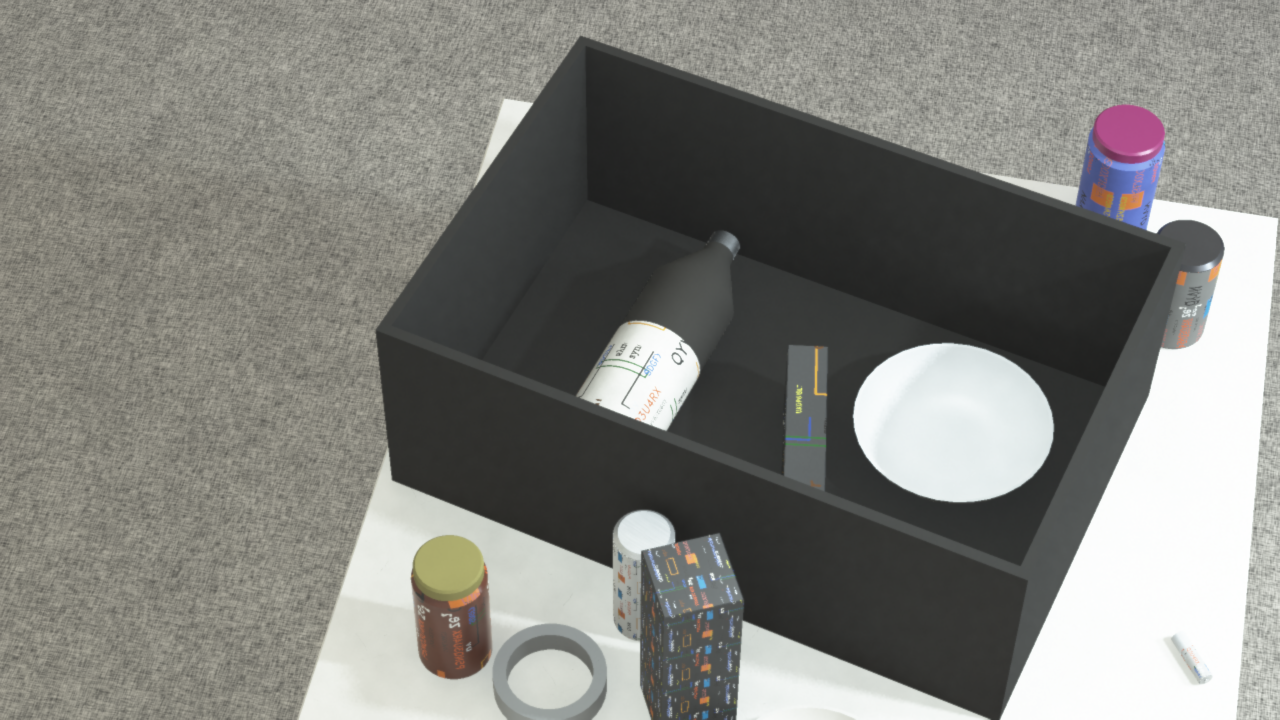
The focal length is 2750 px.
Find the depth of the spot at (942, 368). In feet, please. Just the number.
8.5
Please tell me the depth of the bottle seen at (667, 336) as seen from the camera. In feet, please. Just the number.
8.3
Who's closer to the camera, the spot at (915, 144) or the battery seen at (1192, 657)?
battery seen at (1192, 657)
